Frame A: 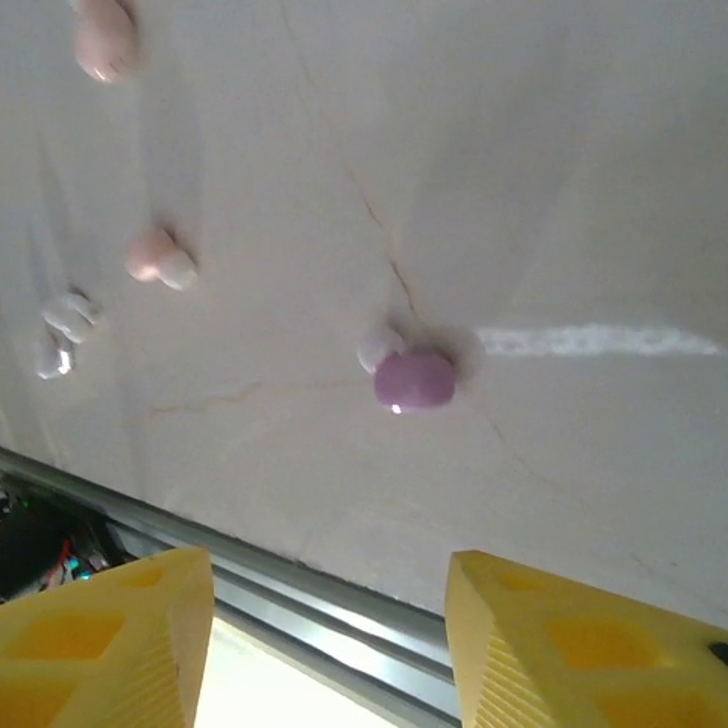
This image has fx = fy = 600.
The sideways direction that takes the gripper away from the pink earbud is right.
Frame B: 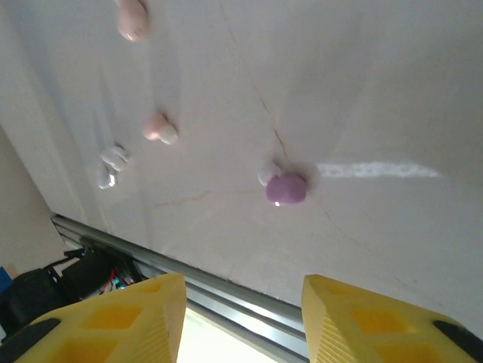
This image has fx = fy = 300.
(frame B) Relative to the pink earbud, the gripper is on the right.
